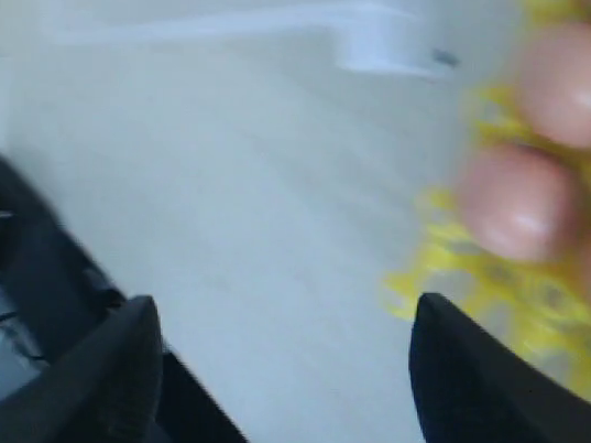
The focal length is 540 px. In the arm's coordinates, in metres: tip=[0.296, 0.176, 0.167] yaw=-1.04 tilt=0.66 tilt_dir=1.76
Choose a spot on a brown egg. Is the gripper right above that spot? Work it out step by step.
Brown egg: at (520, 205)
Going straight down, the gripper lands at: (493, 214)
Gap right in the image: about 0.025 m
Gap up in the image: about 0.017 m
Image right, in the arm's axes = (cos(yaw), sin(yaw)) = (cos(-1.04), sin(-1.04)) = (0.506, -0.862)
Image up, in the arm's axes = (-sin(yaw), cos(yaw)) = (0.862, 0.506)
Move = gap right * image right + gap up * image up = 0.025 * (0.506, -0.862) + 0.017 * (0.862, 0.506) = (0.027, -0.013) m
Target = tip + move = (0.296, 0.176) + (0.027, -0.013) = (0.323, 0.163) m
Distance to move = sqrt(0.027^2 + (-0.013)^2) = 0.030 m
Lined up (within 0.02 m)? 0.030 >= 0.02, so no
